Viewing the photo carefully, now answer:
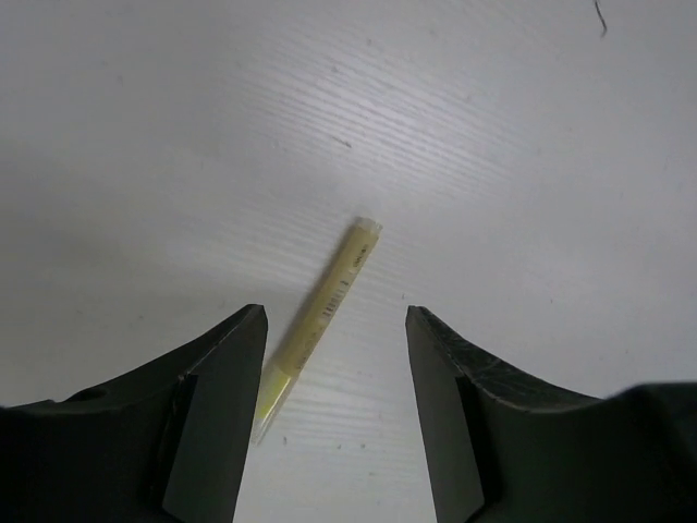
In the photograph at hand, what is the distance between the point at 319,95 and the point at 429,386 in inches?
5.20

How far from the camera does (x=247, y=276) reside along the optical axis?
190 millimetres

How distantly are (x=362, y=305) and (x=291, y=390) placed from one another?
5.4 centimetres

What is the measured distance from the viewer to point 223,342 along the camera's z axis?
0.105 metres

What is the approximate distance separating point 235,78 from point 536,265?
182 millimetres

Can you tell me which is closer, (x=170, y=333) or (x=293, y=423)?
(x=170, y=333)

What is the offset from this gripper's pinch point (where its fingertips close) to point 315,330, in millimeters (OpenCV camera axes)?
(-12, 14, 56)

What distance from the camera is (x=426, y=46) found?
192 millimetres

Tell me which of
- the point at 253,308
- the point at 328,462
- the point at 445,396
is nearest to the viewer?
the point at 445,396

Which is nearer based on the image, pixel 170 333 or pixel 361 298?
pixel 170 333

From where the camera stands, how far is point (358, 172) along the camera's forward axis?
7.69 inches

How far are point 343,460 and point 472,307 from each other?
108 millimetres

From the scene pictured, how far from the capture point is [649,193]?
256 mm

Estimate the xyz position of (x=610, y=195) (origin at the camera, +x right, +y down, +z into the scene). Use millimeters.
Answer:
(151, -42, 246)

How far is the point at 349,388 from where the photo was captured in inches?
8.63

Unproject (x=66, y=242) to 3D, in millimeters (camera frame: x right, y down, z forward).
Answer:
(-111, -10, 164)

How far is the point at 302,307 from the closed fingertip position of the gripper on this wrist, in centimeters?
5.5

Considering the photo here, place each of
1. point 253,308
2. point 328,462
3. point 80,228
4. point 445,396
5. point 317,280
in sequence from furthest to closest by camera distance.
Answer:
point 328,462, point 317,280, point 80,228, point 253,308, point 445,396

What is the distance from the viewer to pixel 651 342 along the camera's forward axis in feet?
0.941

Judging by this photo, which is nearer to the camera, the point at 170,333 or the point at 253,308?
the point at 253,308

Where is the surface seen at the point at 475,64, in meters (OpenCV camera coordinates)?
(0.059, -0.097, 0.202)

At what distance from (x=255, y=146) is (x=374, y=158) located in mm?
54

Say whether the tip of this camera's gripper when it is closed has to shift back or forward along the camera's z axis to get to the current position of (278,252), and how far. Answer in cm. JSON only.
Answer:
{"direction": "forward", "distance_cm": 4.2}

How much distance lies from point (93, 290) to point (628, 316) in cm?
30.3

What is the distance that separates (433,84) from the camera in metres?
0.197

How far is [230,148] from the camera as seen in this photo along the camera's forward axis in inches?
6.92

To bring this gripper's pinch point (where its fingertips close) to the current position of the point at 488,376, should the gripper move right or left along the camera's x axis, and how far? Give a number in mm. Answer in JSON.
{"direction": "right", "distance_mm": 33}
